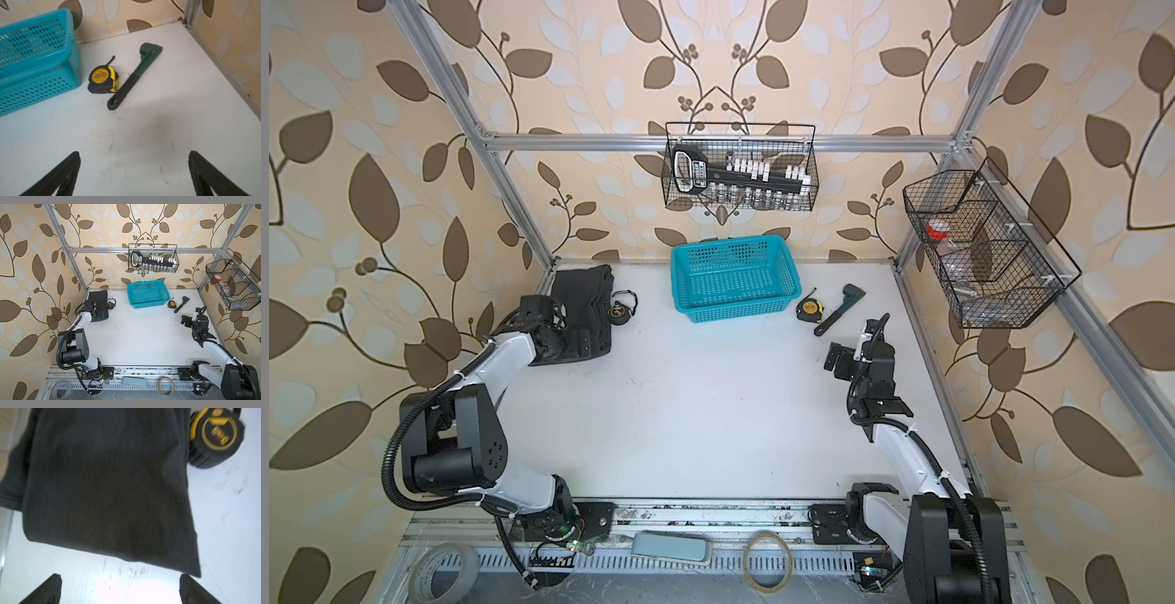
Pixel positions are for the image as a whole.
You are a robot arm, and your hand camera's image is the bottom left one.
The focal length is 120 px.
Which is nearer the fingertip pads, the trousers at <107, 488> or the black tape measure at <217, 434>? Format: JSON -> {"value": "trousers"}
